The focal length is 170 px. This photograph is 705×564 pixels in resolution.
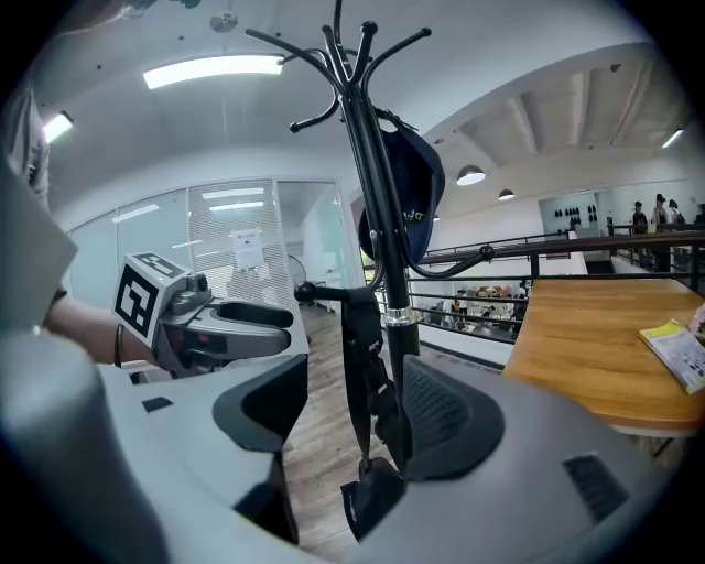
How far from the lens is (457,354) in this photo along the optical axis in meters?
1.380

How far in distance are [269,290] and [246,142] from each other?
6.874 ft

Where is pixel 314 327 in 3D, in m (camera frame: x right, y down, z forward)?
(-0.733, 0.923, 3.013)

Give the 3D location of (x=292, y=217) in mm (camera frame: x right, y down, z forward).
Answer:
(-877, -876, 2237)

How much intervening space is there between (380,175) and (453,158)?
544.7 centimetres

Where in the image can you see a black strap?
[358, 362]

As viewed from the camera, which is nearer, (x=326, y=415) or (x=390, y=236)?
(x=390, y=236)

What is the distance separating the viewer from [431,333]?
5.805ft

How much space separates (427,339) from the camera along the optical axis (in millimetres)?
1724

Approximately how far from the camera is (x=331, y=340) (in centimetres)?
239.0

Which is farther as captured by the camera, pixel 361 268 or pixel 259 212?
pixel 361 268

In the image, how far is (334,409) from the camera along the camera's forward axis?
43.59 inches

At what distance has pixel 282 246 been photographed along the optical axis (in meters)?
1.992

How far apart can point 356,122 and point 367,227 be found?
168mm

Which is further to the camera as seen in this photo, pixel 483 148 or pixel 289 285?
pixel 483 148

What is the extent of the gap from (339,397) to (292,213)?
7.606ft

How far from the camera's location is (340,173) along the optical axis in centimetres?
239.2

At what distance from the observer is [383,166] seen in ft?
0.672
